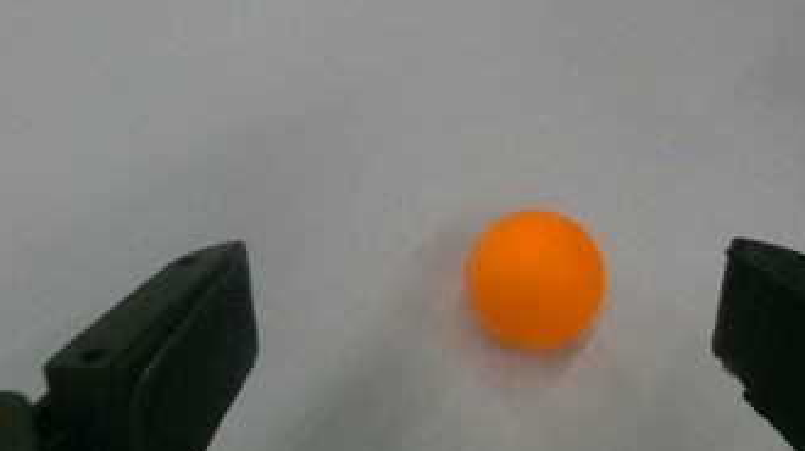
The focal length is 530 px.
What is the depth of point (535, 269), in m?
0.14
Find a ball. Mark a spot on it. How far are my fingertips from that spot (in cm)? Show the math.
Where the fingertips would meet: pixel (480, 262), depth: about 11.2 cm
Ball: pixel (535, 276), depth: about 13.7 cm
Forward = object depth - fingertip depth = 13.7 - 11.2 = 2.5 cm
Right of the fingertips: about 1.7 cm
Down from the fingertips: about 0.5 cm
Total distance = sqrt(forward^2 + right^2 + down^2) = sqrt(2.5^2 + 1.7^2 + 0.5^2) = 3.1 cm
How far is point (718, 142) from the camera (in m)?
0.23
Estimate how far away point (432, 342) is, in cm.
15.7
